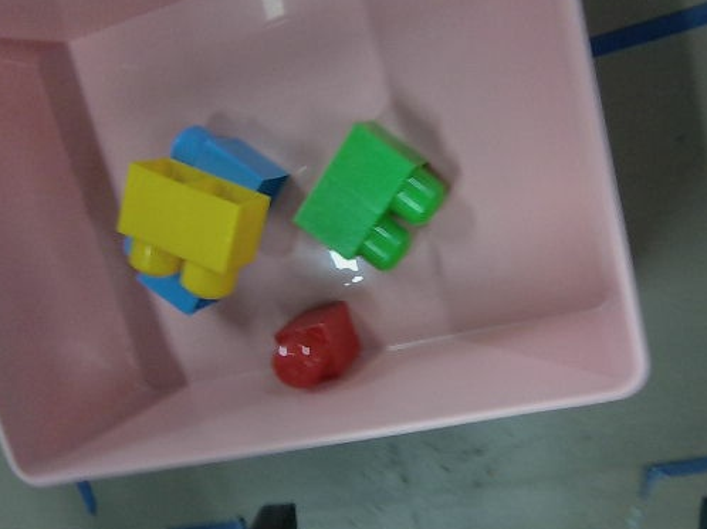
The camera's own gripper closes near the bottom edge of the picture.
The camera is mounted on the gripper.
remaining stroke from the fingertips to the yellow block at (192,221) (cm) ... 17.3
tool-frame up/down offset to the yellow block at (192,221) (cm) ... 7.1 up
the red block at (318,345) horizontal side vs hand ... left
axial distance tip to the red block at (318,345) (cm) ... 20.2
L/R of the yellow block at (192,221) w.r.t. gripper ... left
